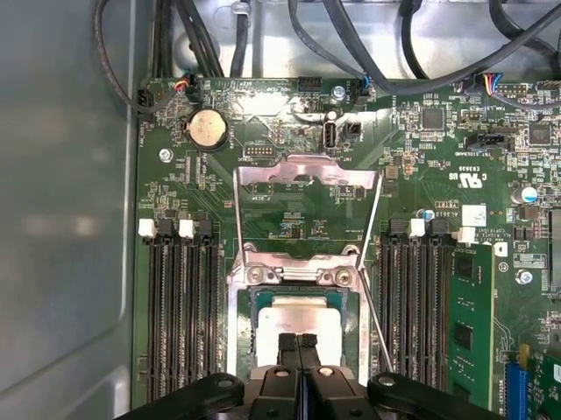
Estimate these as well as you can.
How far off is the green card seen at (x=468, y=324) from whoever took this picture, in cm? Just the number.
16.4
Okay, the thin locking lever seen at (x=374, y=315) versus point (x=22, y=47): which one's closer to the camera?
point (x=22, y=47)
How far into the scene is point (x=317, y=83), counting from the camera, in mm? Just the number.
187
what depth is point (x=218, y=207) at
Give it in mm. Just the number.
190
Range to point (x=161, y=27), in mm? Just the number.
208
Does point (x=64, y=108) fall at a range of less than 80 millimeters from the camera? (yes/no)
No
